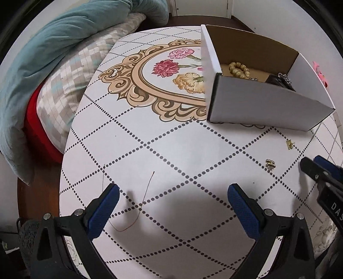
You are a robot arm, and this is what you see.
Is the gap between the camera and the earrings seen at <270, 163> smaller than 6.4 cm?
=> Nope
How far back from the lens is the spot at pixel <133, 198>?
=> 12.8 cm
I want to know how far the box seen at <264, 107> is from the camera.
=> 10.3 cm
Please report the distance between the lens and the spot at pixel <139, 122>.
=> 15.6 cm
